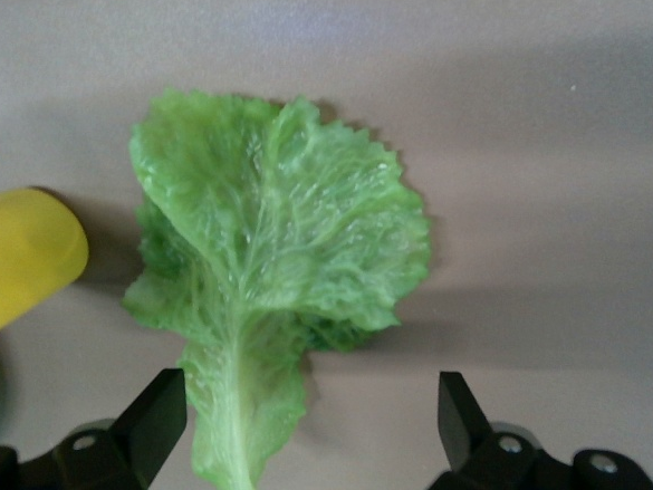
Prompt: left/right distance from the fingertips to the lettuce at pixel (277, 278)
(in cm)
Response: Left: 1.4 cm

